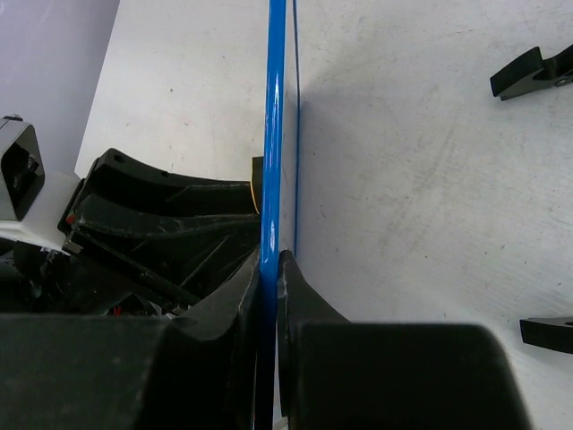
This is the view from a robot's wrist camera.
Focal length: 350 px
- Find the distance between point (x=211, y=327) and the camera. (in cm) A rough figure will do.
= 7
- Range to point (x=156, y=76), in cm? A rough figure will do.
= 51
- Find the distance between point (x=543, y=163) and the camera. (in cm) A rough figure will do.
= 21
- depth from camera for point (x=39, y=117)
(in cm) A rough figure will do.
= 63
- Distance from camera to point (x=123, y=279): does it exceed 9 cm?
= Yep
